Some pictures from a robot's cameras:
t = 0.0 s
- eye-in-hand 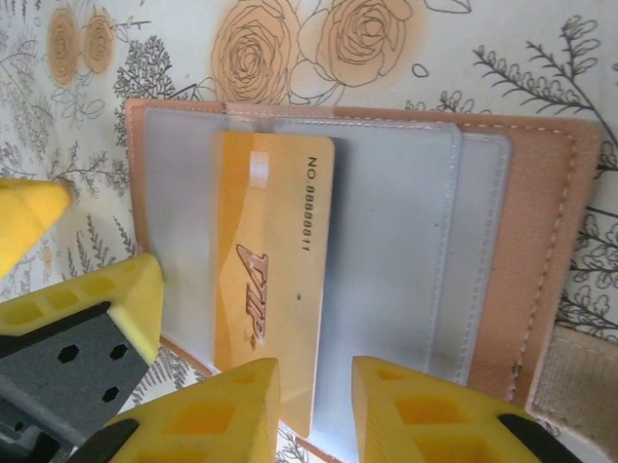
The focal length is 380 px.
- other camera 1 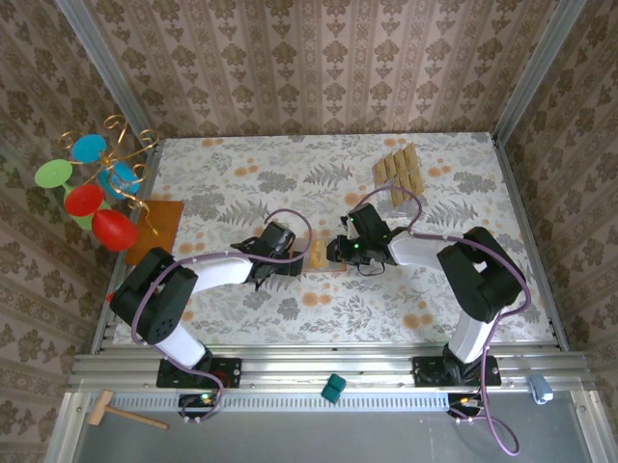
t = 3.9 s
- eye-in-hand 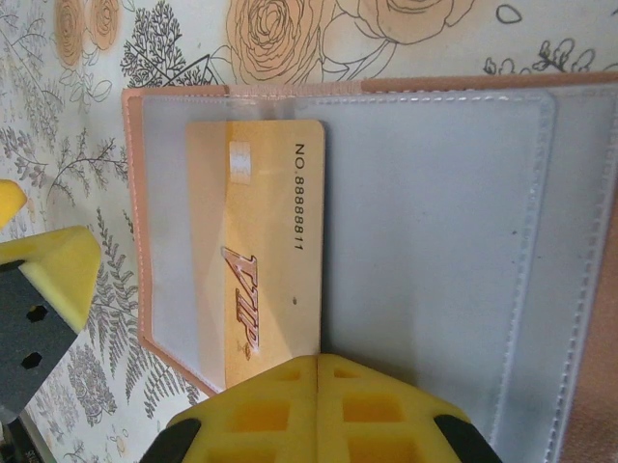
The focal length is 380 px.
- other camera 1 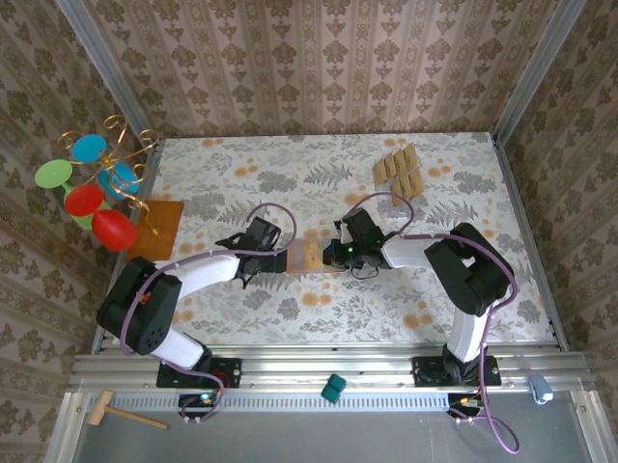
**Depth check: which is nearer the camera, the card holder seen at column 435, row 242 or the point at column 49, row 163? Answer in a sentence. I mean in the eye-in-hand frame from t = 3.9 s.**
It's the card holder seen at column 435, row 242.

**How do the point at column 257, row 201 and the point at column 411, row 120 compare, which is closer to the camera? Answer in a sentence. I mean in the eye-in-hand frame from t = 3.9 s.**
That's the point at column 411, row 120.

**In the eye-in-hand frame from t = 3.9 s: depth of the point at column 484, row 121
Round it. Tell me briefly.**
Approximately 0.07 m.

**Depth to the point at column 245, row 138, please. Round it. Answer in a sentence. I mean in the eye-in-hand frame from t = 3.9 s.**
Its depth is about 0.10 m.

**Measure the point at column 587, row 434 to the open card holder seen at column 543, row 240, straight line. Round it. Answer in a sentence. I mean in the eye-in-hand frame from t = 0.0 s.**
They're about 0.04 m apart.

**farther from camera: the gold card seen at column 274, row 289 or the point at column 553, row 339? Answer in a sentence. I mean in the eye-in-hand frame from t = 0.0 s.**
The gold card seen at column 274, row 289 is farther.

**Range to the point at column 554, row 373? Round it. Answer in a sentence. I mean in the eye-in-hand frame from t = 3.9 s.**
I'd say 0.07 m.

